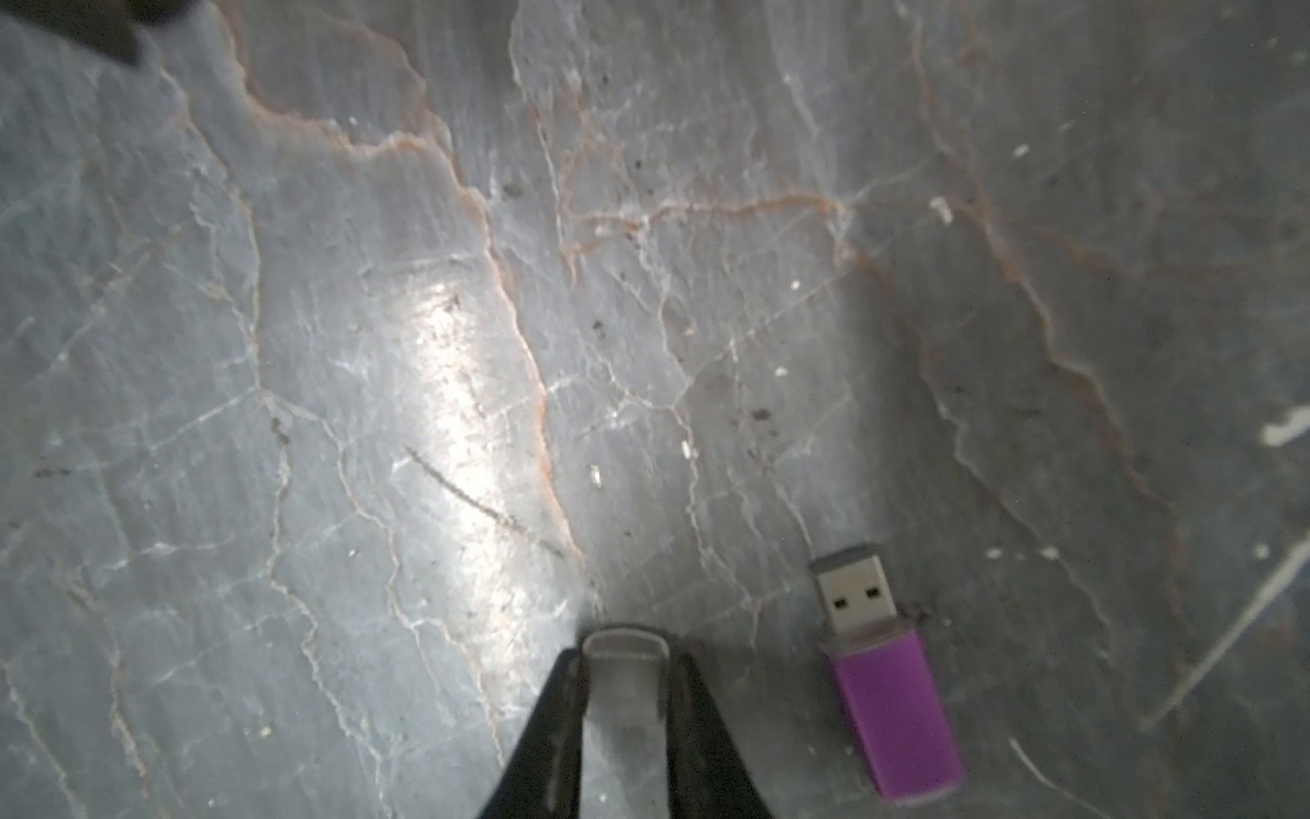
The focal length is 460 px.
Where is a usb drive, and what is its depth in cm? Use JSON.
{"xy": [870, 641], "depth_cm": 8.3}
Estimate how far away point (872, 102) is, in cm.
7.7
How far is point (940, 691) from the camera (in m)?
0.09
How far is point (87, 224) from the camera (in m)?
0.09
